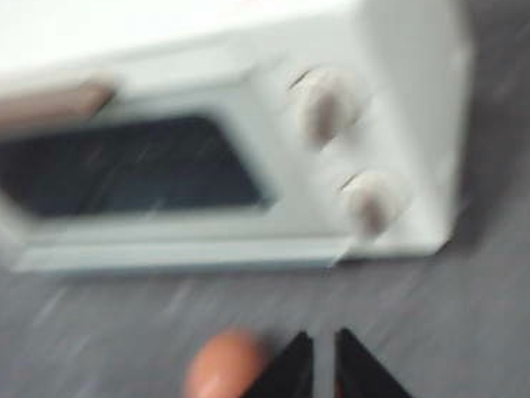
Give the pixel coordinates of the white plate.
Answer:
No white plate in this image
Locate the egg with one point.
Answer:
(224, 377)
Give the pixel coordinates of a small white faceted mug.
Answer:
Small white faceted mug not found
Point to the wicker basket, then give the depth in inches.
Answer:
No wicker basket in this image
